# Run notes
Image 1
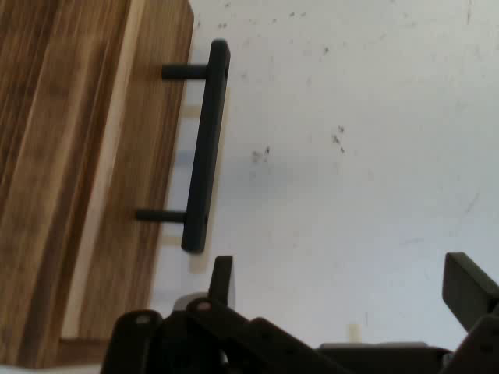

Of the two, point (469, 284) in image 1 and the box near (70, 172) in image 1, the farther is the box near (70, 172) in image 1.
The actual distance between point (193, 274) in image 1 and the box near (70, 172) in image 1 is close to 154 mm.
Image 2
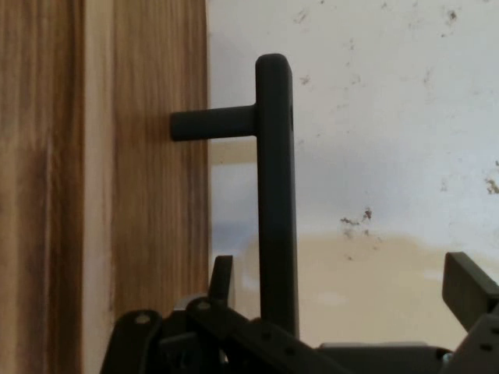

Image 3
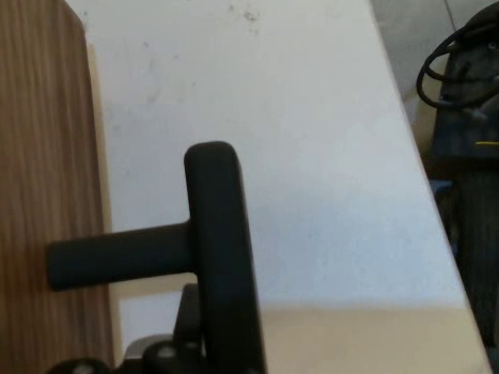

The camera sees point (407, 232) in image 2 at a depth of 255 mm.
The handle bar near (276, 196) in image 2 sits 198 mm from the camera.
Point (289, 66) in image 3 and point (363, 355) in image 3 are 109 mm apart.
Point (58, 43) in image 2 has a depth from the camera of 160 mm.
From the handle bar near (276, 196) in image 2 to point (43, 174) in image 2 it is 90 mm.
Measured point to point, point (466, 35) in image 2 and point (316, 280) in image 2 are 155 mm apart.
